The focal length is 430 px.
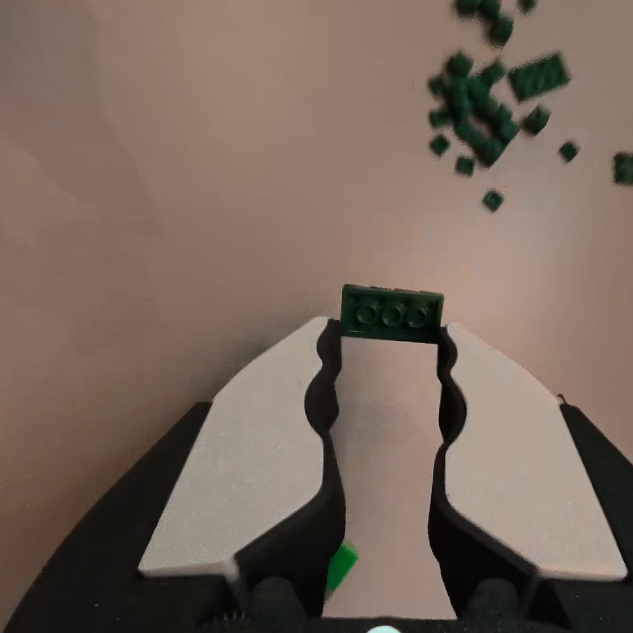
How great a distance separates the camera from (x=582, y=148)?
214 mm

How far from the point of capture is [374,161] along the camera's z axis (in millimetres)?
206

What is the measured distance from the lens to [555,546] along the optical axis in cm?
5.6

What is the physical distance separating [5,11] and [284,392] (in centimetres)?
20.2

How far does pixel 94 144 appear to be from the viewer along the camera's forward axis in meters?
0.199

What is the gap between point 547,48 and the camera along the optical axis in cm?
21.9

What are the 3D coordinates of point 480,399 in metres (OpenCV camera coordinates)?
(0.037, 0.019, 0.088)

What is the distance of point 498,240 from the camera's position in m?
0.206

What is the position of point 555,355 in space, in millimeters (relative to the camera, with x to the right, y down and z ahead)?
(124, 21, 200)

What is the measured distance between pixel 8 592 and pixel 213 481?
0.513ft

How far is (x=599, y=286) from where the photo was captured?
8.12 inches

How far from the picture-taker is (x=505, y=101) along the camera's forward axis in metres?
0.214

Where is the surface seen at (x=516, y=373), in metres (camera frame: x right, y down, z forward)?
(0.049, 0.014, 0.095)

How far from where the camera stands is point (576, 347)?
0.660ft
